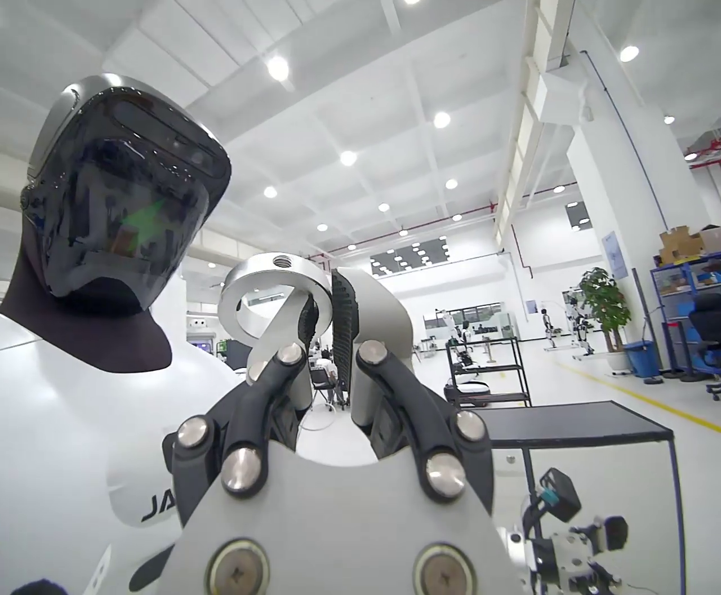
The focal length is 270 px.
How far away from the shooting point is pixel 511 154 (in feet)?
14.765

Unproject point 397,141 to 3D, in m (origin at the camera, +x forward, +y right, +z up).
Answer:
(4.324, 0.854, 2.400)

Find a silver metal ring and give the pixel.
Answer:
[265,293]

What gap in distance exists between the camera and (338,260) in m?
7.782

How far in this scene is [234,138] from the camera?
3.641 m

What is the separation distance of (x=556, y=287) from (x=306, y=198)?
575.4cm

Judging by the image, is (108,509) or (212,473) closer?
(212,473)

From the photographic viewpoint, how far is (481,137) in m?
4.475

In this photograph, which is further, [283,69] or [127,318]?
[283,69]

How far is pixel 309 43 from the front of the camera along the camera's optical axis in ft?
9.579

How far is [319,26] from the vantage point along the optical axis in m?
2.769

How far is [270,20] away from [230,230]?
397.8cm

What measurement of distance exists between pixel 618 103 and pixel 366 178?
359.9cm

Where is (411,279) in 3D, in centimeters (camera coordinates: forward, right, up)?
(726.4, 175.7, 25.9)

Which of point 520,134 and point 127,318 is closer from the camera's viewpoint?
point 127,318

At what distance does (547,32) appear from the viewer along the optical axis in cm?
244.6

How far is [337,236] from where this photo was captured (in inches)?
278.00

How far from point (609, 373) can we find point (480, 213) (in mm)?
4334
